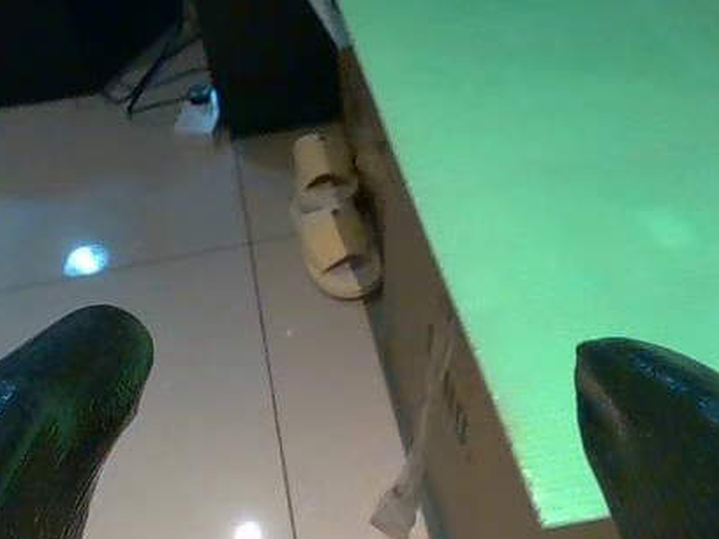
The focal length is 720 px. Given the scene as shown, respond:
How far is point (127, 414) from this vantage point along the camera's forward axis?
9.8 cm

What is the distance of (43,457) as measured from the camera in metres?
0.068

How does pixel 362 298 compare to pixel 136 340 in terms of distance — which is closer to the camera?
pixel 136 340

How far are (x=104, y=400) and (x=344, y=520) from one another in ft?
2.509

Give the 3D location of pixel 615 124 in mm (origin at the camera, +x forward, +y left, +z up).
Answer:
(365, -125, 71)

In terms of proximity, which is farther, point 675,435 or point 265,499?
point 265,499

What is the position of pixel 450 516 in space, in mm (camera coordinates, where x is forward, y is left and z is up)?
(744, -93, -258)

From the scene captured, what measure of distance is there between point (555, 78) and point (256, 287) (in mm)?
680

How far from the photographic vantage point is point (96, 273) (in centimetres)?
103.7

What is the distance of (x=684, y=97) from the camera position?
0.378 m

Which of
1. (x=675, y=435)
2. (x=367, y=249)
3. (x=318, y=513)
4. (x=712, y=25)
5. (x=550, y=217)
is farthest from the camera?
(x=367, y=249)

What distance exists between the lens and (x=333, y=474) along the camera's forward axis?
83.4 centimetres

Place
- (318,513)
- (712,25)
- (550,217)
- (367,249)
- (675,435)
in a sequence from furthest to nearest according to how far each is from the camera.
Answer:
(367,249), (318,513), (712,25), (550,217), (675,435)

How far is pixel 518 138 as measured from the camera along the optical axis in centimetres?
36.0

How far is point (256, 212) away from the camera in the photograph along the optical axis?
111.1 cm

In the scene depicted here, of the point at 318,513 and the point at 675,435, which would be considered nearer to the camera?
the point at 675,435

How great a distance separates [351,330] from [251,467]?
0.229 m

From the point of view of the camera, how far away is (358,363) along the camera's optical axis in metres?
0.925

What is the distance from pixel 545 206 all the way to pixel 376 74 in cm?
13.2

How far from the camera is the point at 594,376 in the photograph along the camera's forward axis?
0.331 feet

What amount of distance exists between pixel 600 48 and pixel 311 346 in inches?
24.08

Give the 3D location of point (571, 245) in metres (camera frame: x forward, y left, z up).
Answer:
(0.311, -0.089, 0.010)

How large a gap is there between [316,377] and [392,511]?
196mm
